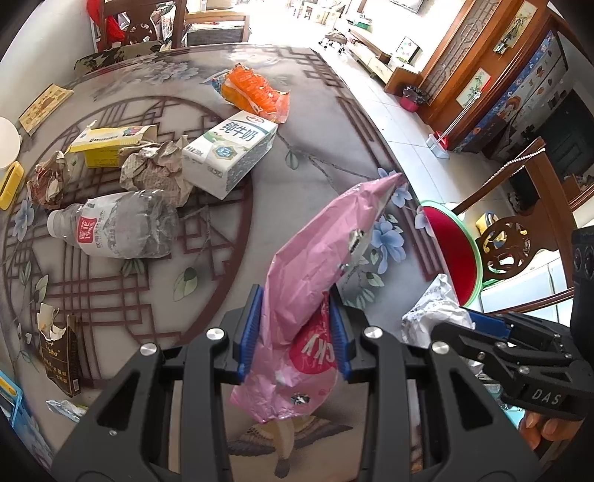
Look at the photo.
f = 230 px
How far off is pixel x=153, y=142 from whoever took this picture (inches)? Approx. 8.2 in.
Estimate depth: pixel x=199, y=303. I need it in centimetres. Approx. 18.6 cm.
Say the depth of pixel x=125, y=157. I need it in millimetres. Approx. 175 mm.
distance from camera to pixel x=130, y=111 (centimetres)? Approx. 26.1 cm.
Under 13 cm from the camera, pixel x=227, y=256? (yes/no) No.
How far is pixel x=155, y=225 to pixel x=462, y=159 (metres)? Approx. 2.688 m.
